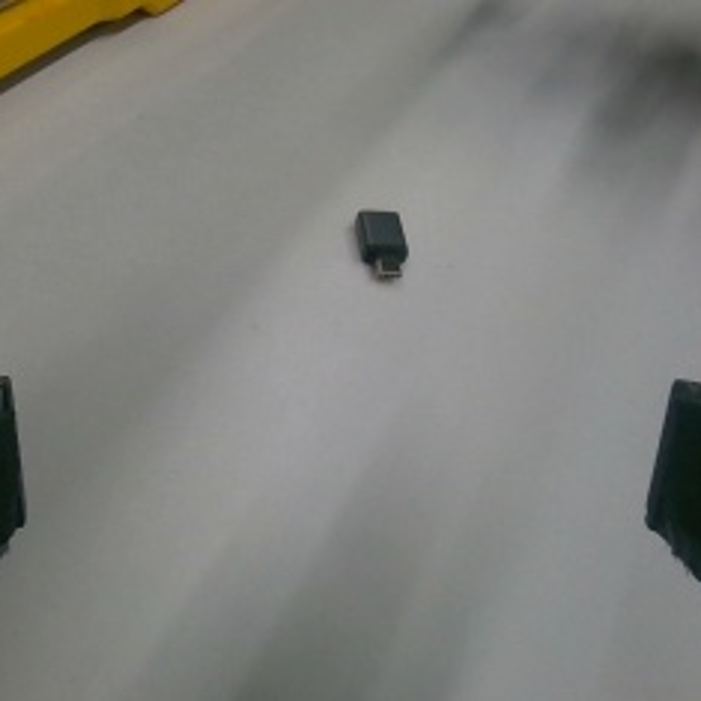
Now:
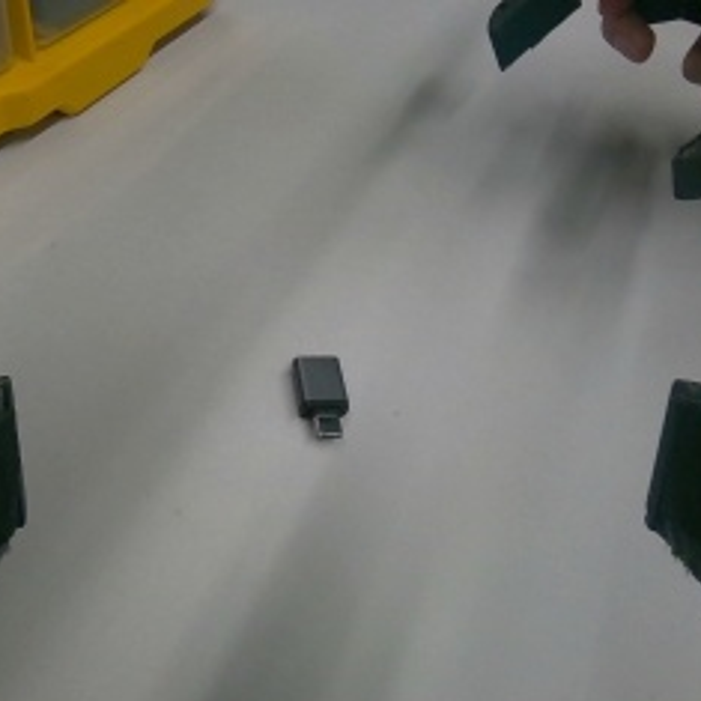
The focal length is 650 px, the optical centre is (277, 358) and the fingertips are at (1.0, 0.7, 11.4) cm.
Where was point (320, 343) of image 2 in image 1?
[382, 205]
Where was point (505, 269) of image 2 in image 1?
[559, 157]
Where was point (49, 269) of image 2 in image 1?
[138, 136]
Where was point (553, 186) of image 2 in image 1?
[609, 90]
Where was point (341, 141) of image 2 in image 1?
[405, 45]
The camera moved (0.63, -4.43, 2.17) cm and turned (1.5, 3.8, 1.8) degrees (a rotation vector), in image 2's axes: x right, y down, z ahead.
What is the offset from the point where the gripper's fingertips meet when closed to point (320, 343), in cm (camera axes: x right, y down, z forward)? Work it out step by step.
Match in image 1: (382, 205)
Lens distortion: small
Corrected for the turn = (382, 205) rotated by (-1.5, -3.8, -1.8) degrees = (333, 222)
Parallax in y = 222 - 343 = -121 px
Pixels from centre = 222 - 358 = -136 px
Depth = (focal length × move down - pixels from centre × move ahead) / parallax = (650 × (-4.43) - (-136) × 2.17) / (-121) = (-2879.5 - (-295.12)) / (-121) = -2584.38 / (-121) = 21.4 cm
Right of the camera = (x - centre x) × depth / focal length = (320 - 277) × 21.4 / 650 = 1.4 cm
Down from the camera = (y - centre y) × depth / focal length = (343 - 358) × 21.4 / 650 = -0.5 cm
From the fingertips = (right, down, depth) - fingertips = (1.4, -0.5, 21.4) - (1.0, 0.7, 11.4) = (0.4, -1.2, 10.0) cm
Would closing now pinch that exact spot? no
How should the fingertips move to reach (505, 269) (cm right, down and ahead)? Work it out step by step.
Match in image 1: (559, 157)
Lens distortion: small
Corrected for the turn = (559, 157) rotated by (-1.5, -3.8, -1.8) degrees = (501, 173)
Parallax in y = 173 - 269 = -96 px
Pixels from centre = 173 - 358 = -185 px
Depth = (focal length × move down - pixels from centre × move ahead) / parallax = (650 × (-4.43) - (-185) × 2.17) / (-96) = (-2879.5 - (-401.45)) / (-96) = -2478.05 / (-96) = 25.8 cm
Right of the camera = (x - centre x) × depth / focal length = (505 - 277) × 25.8 / 650 = 9.0 cm
Down from the camera = (y - centre y) × depth / focal length = (269 - 358) × 25.8 / 650 = -3.5 cm
From the fingertips = (right, down, depth) - fingertips = (9.0, -3.5, 25.8) - (1.0, 0.7, 11.4) = (8.0, -4.2, 14.4) cm
Would closing now pinch that exact spot? no
